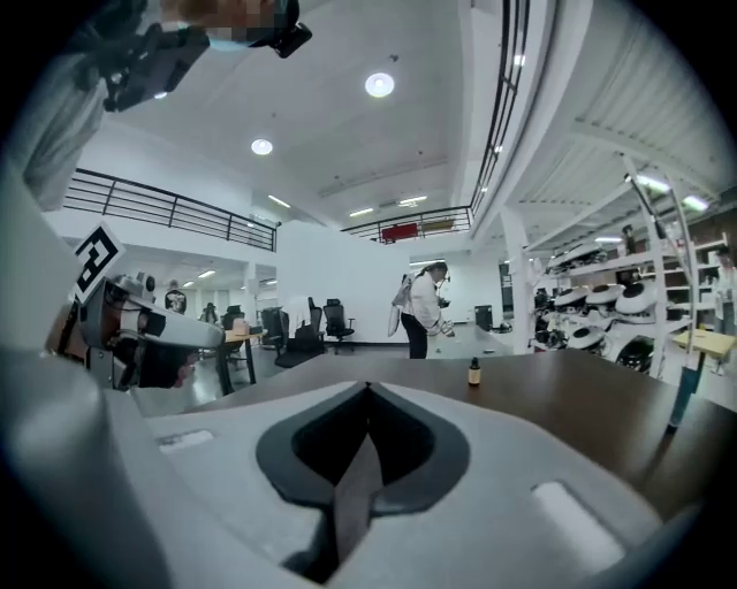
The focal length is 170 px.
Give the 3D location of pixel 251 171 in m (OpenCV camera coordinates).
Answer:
(-3.682, -3.899, 4.037)

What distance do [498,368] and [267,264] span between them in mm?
5485

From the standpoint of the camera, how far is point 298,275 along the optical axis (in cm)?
443.2

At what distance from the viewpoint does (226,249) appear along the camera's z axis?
11.269 feet

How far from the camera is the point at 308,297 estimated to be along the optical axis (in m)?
2.258

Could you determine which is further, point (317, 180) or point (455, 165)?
point (317, 180)

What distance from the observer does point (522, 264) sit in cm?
197.7

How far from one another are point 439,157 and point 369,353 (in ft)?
22.084

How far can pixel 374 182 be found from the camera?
6312mm

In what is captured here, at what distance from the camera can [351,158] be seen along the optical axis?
496.6 centimetres

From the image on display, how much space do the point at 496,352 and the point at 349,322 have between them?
3.042 m

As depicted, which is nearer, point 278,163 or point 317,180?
point 278,163

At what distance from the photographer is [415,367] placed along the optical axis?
0.613 metres

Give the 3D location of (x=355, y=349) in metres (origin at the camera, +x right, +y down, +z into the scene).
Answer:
(-0.348, 1.130, 3.741)

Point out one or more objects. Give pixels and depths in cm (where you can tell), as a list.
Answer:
- amber bottle [472,372]: 41.9 cm
- blue bottle [689,387]

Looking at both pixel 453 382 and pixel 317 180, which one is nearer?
pixel 453 382

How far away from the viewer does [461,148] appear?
3.612m

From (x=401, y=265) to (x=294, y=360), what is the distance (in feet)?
9.349
